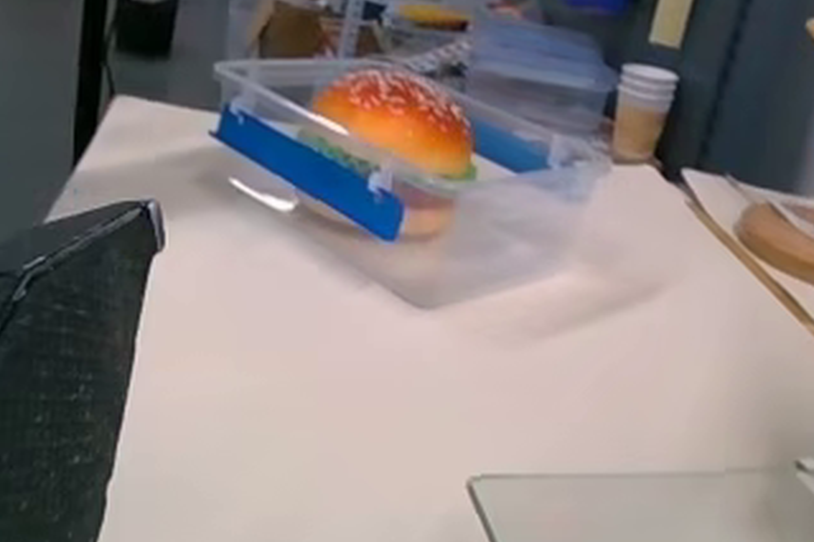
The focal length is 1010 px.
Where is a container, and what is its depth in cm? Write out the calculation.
Position in the image: (517, 212)
Endpoints: (221, 112), (566, 249)
Apparent size = √((566 - 221)² + (249 - 112)²) = 371 px
Physical size ≈ 19.8 cm
Distance from the camera = focal length × physical size / apparent size = 1010 × 19.8 / 371 = 53.9 cm
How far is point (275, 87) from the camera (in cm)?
55.6
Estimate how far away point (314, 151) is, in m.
0.487
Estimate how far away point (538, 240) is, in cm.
53.9
